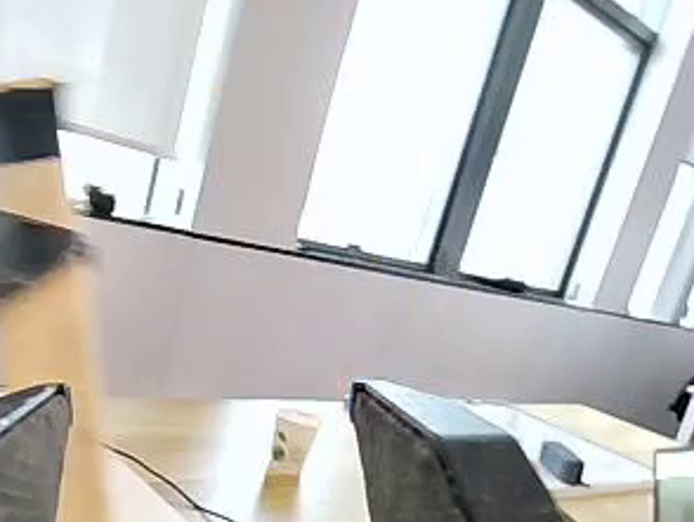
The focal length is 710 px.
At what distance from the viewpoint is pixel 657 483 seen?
80.6 cm

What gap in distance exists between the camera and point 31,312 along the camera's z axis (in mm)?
184

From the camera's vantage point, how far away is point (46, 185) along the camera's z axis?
0.624ft

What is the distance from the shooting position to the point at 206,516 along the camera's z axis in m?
0.80

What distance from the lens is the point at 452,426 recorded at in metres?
0.08

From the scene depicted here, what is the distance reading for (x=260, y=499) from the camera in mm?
912
